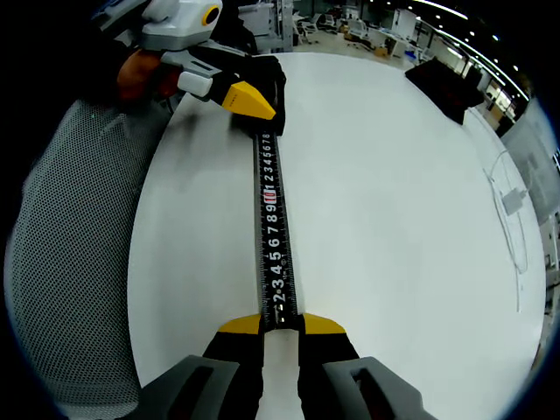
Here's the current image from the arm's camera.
Prompt: Is pixel (x=157, y=198) more in the foreground than pixel (x=188, y=319)? Write 1 for yes and 0 for no.
Response: 0

Prompt: depth from camera for pixel (x=155, y=283)
Use millimeters. A rough figure will do. Write numbers in words.
Response: One hundred thirty-two millimetres

Prompt: What's the depth of pixel (x=159, y=170) in this frame (millimeters)? A rough figure will do. Write numbers in words.
Response: One hundred eighty millimetres

Prompt: What's the depth of pixel (x=390, y=261) in this frame (millimeters)? A rough figure will do. Write numbers in words.
Response: One hundred thirty-two millimetres

Prompt: Camera distance of pixel (x=195, y=289) (millimeters)? A rough figure will do. Write numbers in words.
Response: One hundred thirty-one millimetres

Prompt: If I'm looking through this camera, how far away is pixel (x=240, y=74) (millimeters)? A rough figure will do. Write numbers in words.
Response: One hundred fifty millimetres

